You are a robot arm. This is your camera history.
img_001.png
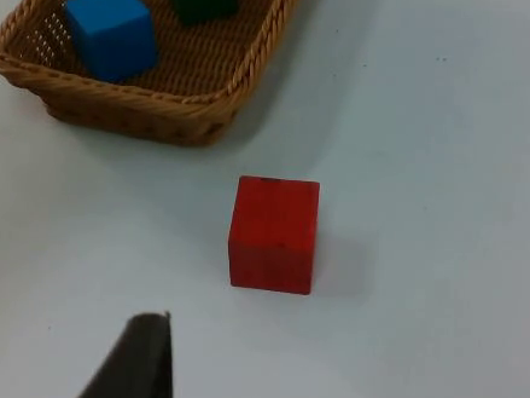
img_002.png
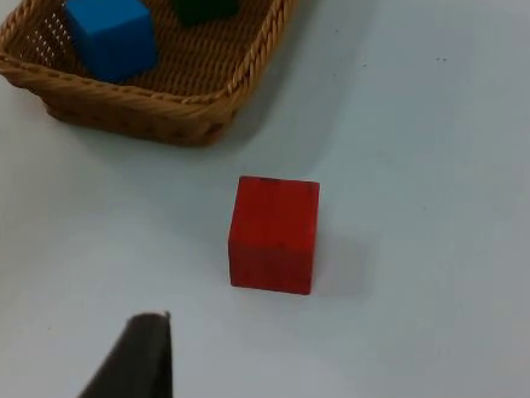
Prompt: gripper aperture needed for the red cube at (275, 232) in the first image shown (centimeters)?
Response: Probably around 4.9 cm.

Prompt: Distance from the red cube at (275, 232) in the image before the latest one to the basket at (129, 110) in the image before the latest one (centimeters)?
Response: They're about 14.4 cm apart.

